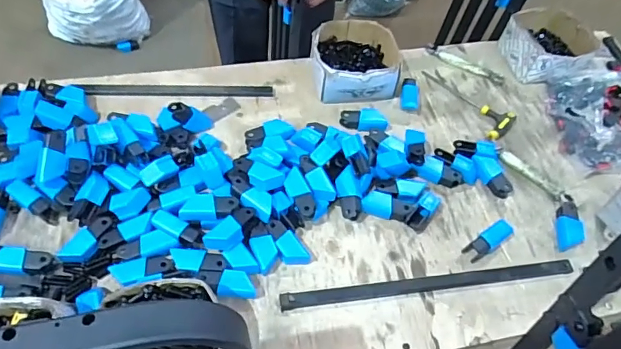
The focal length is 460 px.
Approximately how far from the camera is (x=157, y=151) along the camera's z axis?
762mm

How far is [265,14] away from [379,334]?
0.972m

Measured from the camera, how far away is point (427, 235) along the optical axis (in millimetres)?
735

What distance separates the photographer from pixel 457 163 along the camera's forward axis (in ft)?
2.633

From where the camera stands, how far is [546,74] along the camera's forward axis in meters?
0.974

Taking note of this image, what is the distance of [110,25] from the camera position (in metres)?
1.937

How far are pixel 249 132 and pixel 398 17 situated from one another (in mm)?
2152

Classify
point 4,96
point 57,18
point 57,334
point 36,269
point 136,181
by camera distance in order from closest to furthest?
point 57,334 → point 36,269 → point 136,181 → point 4,96 → point 57,18

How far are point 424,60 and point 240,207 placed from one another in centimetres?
57.2

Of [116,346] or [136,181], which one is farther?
[136,181]

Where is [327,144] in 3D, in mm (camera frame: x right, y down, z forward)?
(28, -48, 736)

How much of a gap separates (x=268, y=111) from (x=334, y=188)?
22.7cm

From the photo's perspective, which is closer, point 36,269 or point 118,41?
point 36,269

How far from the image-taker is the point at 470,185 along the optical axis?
0.804 metres

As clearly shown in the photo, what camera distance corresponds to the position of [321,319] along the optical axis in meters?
0.645

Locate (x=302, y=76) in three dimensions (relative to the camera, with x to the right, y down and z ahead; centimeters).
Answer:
(-1.6, -19.9, 92.6)

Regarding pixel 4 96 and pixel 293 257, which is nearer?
pixel 293 257

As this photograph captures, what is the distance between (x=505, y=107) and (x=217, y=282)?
0.678 metres

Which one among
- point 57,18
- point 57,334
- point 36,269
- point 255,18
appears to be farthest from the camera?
point 57,18

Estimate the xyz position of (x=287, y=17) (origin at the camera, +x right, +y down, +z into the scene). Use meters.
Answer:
(-0.046, -0.314, 0.912)

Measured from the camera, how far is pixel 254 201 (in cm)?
69.4

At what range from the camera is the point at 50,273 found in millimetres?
650

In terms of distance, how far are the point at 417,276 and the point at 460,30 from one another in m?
0.827
